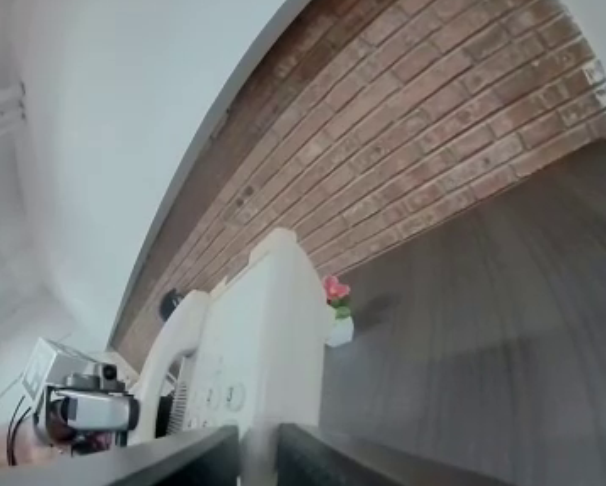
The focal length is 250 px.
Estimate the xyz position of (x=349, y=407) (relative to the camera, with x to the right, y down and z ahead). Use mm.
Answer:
(84, 256, 358)

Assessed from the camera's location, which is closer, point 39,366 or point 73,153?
point 39,366

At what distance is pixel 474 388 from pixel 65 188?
82.39 inches

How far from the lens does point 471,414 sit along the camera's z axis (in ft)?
0.754

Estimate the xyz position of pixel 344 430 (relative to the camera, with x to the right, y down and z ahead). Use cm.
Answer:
(7.2, 27.1, 31.6)

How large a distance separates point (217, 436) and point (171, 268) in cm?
154.6

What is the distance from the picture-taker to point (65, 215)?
1465mm

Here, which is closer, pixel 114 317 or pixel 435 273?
pixel 435 273

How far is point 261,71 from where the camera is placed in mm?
739

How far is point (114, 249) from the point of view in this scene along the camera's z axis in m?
1.347

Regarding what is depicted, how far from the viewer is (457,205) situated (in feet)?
2.301

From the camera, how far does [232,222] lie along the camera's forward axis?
3.483 ft

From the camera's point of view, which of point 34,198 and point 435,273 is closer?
point 435,273

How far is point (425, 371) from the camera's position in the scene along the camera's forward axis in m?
0.331

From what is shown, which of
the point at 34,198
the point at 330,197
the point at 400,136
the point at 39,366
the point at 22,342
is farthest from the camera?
the point at 22,342

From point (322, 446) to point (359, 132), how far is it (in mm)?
776

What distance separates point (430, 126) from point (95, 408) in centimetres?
83.1

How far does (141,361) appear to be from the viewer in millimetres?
2942

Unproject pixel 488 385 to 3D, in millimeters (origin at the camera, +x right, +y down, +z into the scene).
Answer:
(228, 153, 248)

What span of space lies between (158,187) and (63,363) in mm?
904

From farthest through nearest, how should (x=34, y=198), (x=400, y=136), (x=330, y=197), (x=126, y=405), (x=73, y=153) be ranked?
(x=34, y=198)
(x=73, y=153)
(x=330, y=197)
(x=400, y=136)
(x=126, y=405)

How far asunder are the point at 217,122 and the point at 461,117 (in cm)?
69.6

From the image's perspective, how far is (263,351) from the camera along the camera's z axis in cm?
11.2
